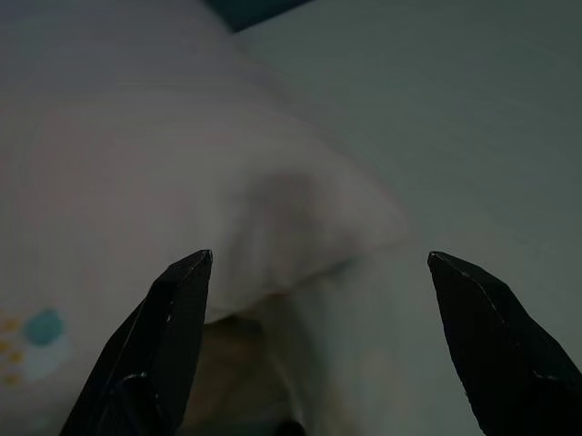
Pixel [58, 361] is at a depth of 24.8 centimetres.
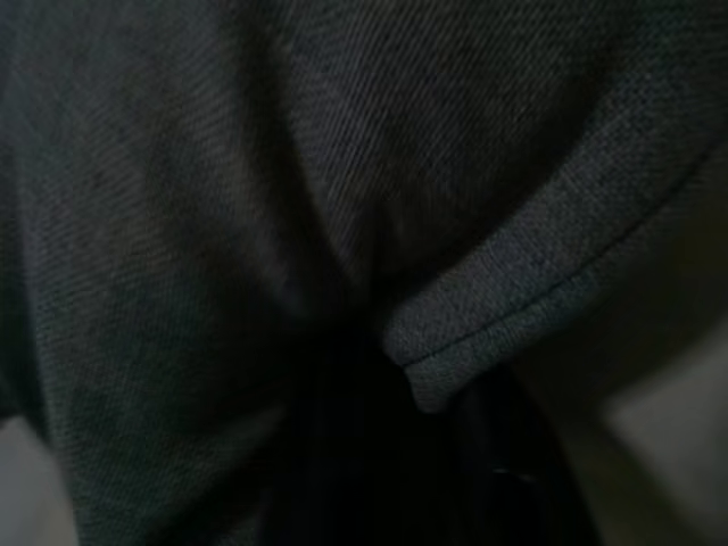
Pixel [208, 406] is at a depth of 7.0 centimetres.
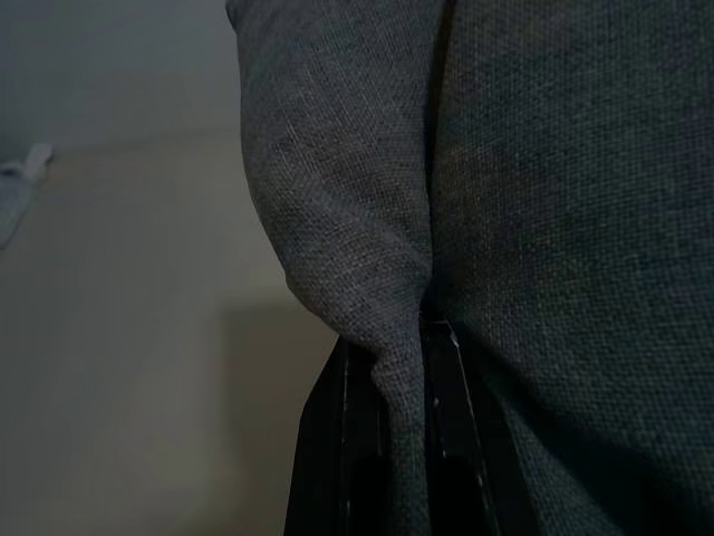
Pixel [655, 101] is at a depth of 7.1 centimetres.
